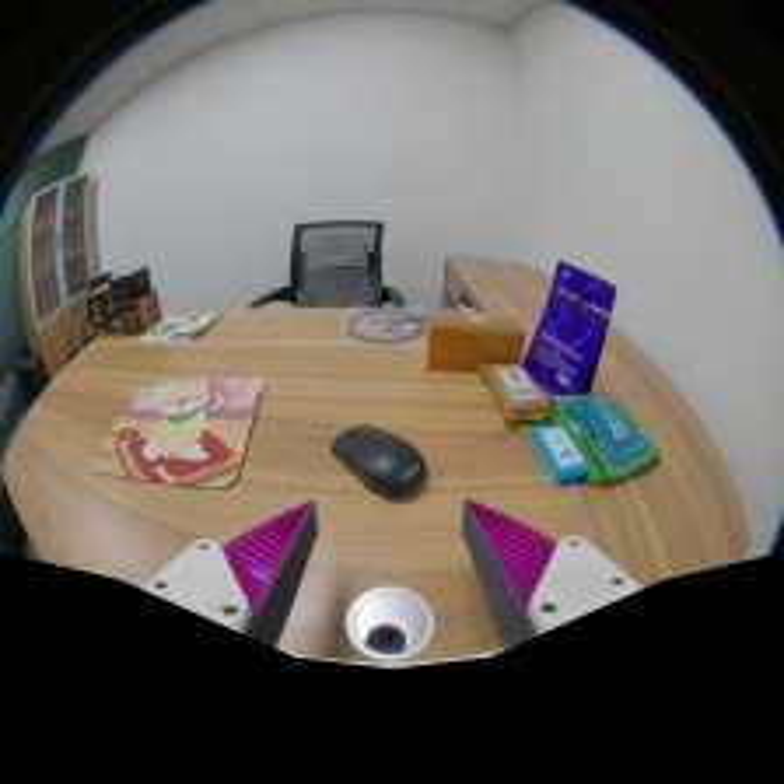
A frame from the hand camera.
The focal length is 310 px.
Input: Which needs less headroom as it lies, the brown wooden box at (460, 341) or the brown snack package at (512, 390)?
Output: brown snack package
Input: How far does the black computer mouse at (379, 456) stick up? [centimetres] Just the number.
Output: 3.1
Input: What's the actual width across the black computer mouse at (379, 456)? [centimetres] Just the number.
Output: 5.7
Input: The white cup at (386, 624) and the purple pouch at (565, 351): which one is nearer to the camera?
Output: white cup
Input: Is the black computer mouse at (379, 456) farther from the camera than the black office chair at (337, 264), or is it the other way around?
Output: black office chair
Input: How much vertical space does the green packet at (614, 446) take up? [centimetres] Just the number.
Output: 3.6
